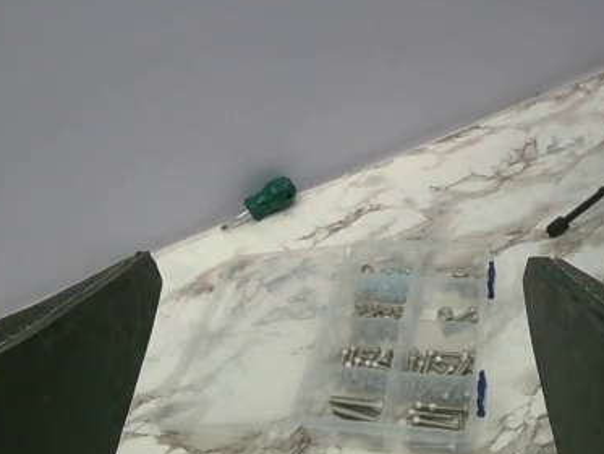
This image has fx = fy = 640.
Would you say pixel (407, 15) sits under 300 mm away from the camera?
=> no
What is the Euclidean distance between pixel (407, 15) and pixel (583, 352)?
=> 648 mm
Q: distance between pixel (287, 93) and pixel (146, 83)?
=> 149 mm
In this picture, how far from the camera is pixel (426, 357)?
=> 540 mm
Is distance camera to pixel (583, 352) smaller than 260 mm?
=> yes
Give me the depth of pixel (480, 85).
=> 782 mm
